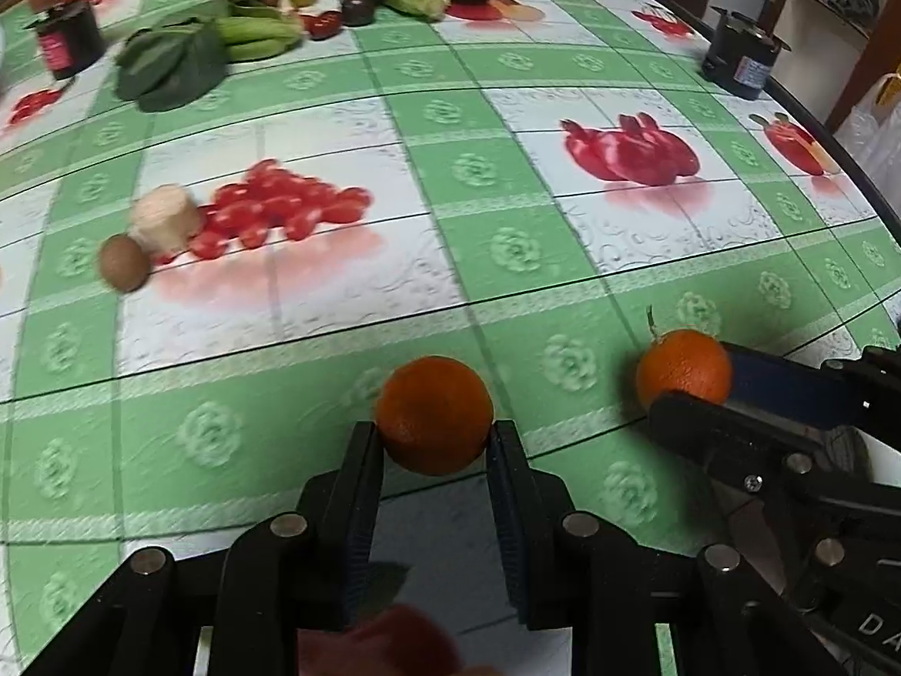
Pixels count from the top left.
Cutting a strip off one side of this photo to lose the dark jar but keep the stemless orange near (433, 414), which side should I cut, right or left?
left
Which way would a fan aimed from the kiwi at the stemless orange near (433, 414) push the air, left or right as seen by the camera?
right
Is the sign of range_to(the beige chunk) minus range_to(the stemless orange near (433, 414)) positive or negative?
positive
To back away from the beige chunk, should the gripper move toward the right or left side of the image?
right
